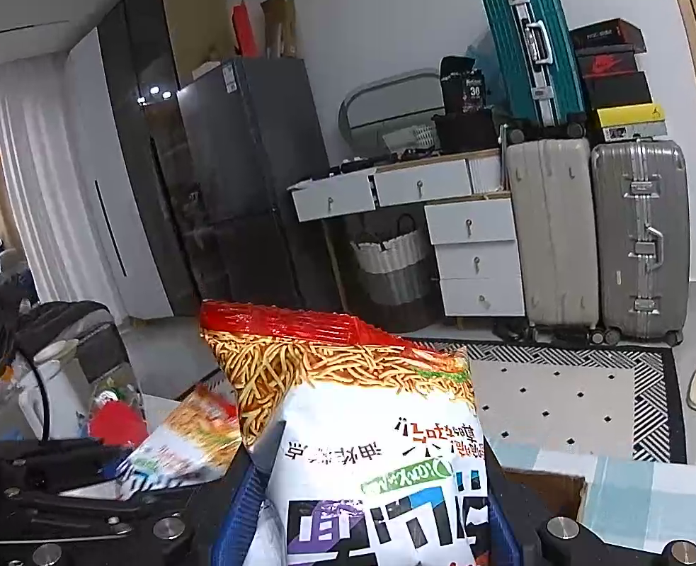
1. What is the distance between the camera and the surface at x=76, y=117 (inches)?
About 125.3 in.
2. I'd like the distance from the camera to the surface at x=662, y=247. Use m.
About 1.312 m.
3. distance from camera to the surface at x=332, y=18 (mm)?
About 2201 mm.
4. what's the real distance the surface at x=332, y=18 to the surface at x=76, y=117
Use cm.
About 254.1 cm.
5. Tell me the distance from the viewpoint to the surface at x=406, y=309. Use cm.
About 214.8 cm.
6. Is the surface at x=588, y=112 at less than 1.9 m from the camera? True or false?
True.
